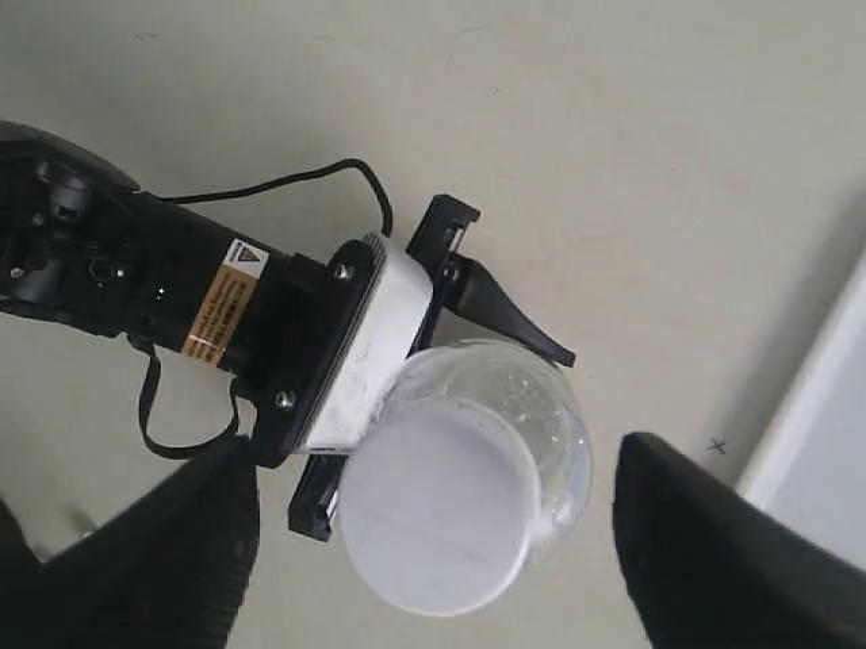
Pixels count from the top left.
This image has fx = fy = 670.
- fingertips to the white bottle cap: Right by 0.0 cm / down by 0.8 cm / forward by 0.9 cm
- tool tip to the label at pixel 236,280: 17.5 cm
